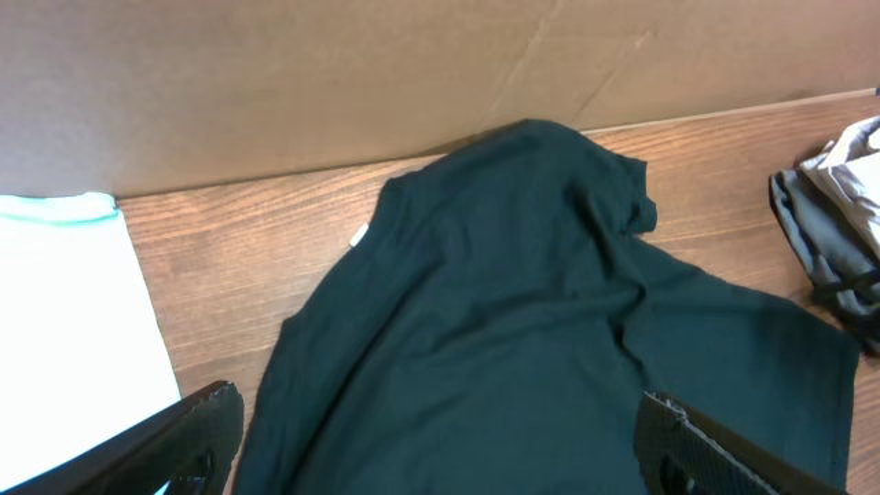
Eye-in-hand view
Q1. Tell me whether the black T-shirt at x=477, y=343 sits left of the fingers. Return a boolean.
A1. false

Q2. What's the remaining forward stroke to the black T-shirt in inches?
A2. about 11.2 inches

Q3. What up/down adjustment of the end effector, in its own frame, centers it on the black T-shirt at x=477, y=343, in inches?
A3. down by 8.1 inches

